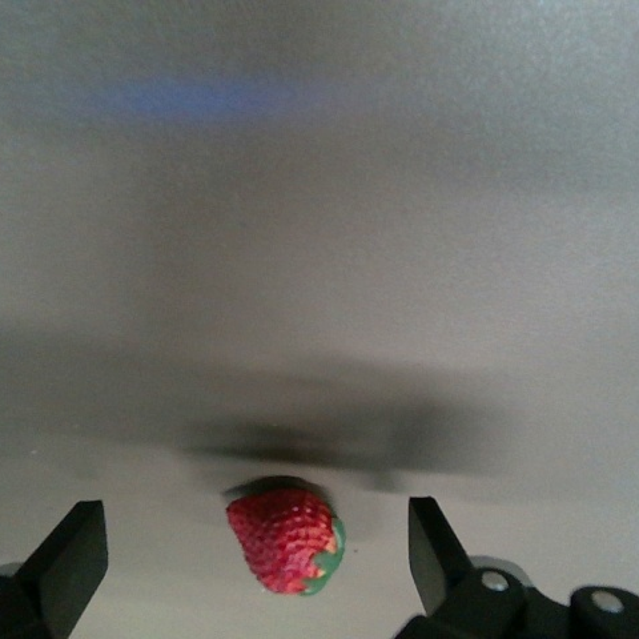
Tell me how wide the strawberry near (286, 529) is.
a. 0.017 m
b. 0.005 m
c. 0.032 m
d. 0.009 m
c. 0.032 m
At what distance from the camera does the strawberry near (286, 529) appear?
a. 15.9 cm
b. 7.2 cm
a. 15.9 cm
